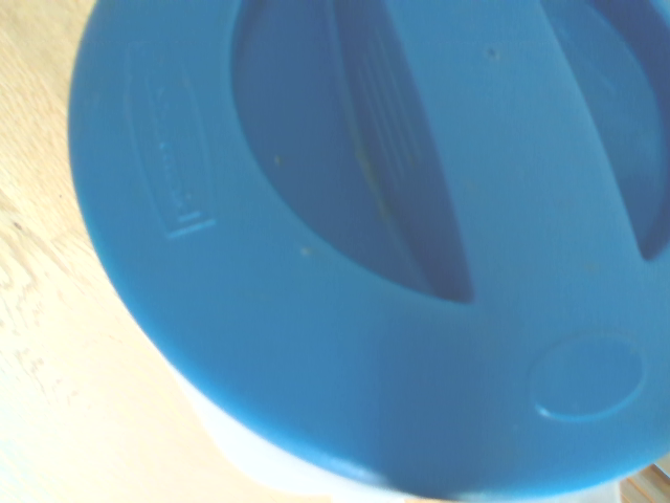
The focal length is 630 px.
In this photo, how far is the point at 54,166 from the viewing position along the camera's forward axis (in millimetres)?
301

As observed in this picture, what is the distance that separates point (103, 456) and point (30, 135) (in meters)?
0.198

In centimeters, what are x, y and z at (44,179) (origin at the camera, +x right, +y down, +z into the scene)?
(-13.7, -3.1, 30.1)

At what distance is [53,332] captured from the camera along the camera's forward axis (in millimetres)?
336

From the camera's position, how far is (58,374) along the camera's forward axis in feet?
1.141

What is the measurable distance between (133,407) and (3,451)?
0.237ft

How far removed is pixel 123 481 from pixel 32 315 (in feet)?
0.431

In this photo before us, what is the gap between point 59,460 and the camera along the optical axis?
37.4 centimetres

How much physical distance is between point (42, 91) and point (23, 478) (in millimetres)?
226

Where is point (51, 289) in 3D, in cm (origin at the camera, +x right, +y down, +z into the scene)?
(-14.5, 2.2, 32.5)

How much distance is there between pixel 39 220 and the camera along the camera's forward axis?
30.8cm

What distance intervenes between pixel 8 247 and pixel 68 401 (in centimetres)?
9.9

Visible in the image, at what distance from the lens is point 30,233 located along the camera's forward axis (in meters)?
0.309

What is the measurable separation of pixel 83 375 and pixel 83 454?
0.188 ft

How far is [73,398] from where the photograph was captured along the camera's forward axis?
1.173ft

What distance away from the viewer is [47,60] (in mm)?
283

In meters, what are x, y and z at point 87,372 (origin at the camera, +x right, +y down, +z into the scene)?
(-0.137, 0.070, 0.353)

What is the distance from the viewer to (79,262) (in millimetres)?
323
